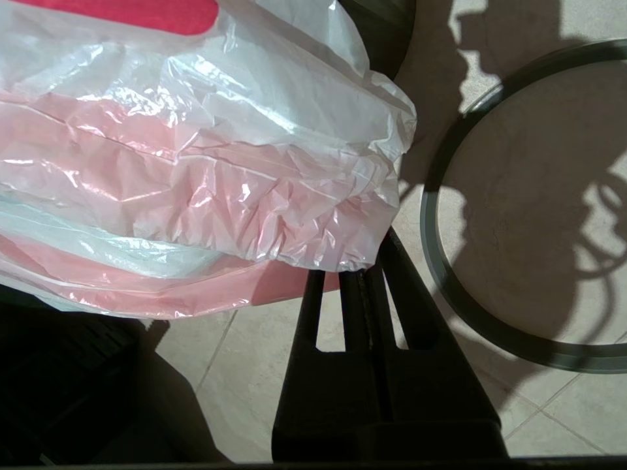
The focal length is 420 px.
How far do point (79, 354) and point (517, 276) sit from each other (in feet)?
1.548

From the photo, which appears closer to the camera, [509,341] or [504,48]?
[504,48]

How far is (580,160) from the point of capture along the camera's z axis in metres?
0.314

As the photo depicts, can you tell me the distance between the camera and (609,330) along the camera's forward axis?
1.126ft

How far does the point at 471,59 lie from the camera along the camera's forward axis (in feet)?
1.054

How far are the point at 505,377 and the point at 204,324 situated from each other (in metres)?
0.340

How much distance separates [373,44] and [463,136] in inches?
3.99

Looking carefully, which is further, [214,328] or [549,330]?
[214,328]

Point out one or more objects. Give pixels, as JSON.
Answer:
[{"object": "new bag", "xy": [164, 164]}, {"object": "ring", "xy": [557, 356]}]

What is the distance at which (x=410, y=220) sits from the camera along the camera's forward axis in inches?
15.05

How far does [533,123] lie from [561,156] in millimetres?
33

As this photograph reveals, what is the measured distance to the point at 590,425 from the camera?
37.7 cm

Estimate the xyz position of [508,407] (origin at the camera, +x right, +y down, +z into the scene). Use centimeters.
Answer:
(18.8, 16.7, 40.4)

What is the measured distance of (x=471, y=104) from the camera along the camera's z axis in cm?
33.2

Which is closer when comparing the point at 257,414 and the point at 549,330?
the point at 549,330

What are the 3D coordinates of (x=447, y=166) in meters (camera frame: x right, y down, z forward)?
(0.111, -0.057, 0.353)

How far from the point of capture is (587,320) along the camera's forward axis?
13.69 inches

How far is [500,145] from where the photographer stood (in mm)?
332
